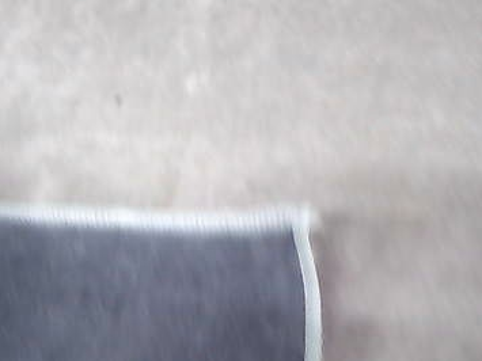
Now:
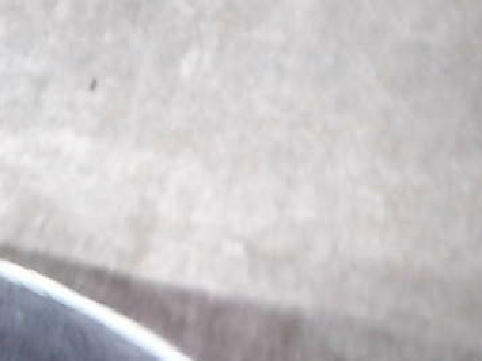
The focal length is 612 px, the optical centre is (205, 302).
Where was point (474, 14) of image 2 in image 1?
[369, 48]
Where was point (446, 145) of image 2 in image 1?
[363, 115]
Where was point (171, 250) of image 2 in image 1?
[194, 193]
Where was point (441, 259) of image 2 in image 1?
[370, 172]
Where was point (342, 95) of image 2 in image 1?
[299, 94]
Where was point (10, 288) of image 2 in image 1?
[67, 234]
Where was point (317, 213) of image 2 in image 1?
[292, 158]
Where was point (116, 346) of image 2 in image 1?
[162, 254]
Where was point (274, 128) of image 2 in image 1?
[257, 115]
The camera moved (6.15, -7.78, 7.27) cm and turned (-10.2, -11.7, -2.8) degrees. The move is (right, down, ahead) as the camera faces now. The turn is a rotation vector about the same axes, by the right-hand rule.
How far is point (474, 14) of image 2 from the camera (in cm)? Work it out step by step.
Match in image 1: (369, 48)
Lens distortion: small
With the camera's turn undone = (369, 48) rotated by (10.2, 11.7, 2.8) degrees = (557, -109)
Shift in y = -109 − 14 = -123 px
Pixels from centre = -109 − 302 = -411 px
Depth = (focal length × move down − pixels from centre × move ahead) ÷ shift = (612 × (-7.78) − (-411) × 7.27) ÷ (-123) = (-4761.36 − (-2987.97)) ÷ (-123) = -1773.39 ÷ (-123) = 14.4 cm
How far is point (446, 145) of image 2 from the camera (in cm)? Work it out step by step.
Match in image 1: (363, 115)
Lens distortion: small
With the camera's turn undone = (363, 115) rotated by (10.2, 11.7, 2.8) degrees = (539, -22)
Shift in y = -22 − 145 = -167 px
Pixels from centre = -22 − 302 = -324 px
Depth = (focal length × move down − pixels from centre × move ahead) ÷ shift = (612 × (-7.78) − (-324) × 7.27) ÷ (-167) = (-4761.36 − (-2355.48)) ÷ (-167) = -2405.88 ÷ (-167) = 14.4 cm
